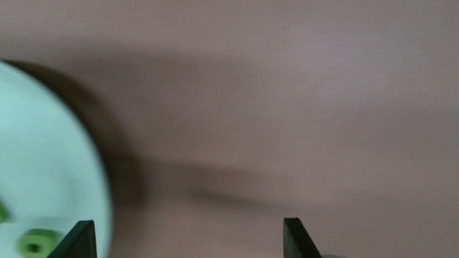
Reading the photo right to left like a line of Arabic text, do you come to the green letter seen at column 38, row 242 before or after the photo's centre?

after

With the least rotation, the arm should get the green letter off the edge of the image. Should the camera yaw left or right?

right

